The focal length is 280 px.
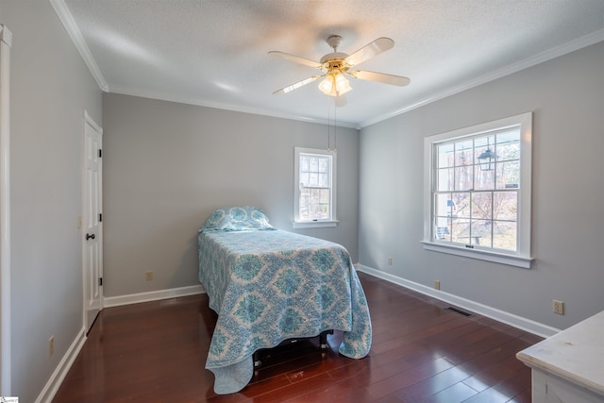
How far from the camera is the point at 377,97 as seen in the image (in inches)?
141

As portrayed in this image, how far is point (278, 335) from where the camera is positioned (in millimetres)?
2004

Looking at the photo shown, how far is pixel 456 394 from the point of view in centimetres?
180

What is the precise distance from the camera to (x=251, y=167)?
402 centimetres

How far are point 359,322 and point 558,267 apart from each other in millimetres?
1868

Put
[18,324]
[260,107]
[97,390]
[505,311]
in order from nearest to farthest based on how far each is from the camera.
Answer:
[18,324], [97,390], [505,311], [260,107]

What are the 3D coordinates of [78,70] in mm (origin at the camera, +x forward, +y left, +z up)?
(2367, 1893, 1113)

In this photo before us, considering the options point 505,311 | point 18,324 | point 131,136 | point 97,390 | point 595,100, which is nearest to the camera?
point 18,324

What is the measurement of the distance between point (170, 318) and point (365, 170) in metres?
3.53

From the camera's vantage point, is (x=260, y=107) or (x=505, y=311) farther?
(x=260, y=107)

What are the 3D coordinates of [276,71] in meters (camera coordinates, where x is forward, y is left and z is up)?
(2.84, 0.26, 1.33)

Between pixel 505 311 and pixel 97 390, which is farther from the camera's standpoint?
pixel 505 311

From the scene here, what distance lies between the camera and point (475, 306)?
308cm

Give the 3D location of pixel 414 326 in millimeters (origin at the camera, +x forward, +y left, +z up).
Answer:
(2775, -1121, -1239)

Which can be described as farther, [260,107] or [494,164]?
[260,107]

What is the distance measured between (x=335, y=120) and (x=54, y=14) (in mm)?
3523

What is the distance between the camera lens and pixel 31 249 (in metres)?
1.57

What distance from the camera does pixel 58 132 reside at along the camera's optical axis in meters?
1.94

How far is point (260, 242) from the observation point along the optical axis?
256 cm

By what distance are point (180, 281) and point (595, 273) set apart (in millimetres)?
4186

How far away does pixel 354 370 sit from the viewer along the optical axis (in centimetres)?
205

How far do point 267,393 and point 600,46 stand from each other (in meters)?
3.60

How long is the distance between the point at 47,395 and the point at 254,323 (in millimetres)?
1284
